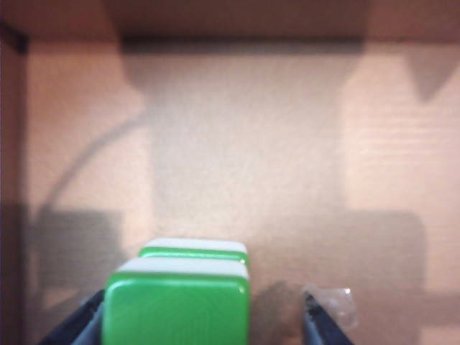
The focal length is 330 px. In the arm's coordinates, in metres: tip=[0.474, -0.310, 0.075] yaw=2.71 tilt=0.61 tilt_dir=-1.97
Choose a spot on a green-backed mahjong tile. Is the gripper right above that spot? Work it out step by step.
Green-backed mahjong tile: pixel (176, 305)
Going straight down, the gripper lands at: (204, 304)
Error right in the image ~ -0.003 m
Error up in the image ~ 0.007 m
Image right, in the arm's axes = (cos(yaw), sin(yaw)) = (cos(2.71), sin(2.71)) = (-0.908, 0.418)
Image up, in the arm's axes = (-sin(yaw), cos(yaw)) = (-0.418, -0.908)
Move = error right * image right + error up * image up = -0.003 * (-0.908, 0.418) + 0.007 * (-0.418, -0.908) = (0.000, -0.008) m
Target = tip + move = (0.474, -0.310) + (0.000, -0.008) = (0.474, -0.318) m
Length of the move = sqrt(0.000**2 + (-0.008)**2) = 0.008 m
Lined up (within 0.02 m)? 0.008 < 0.02, so yes
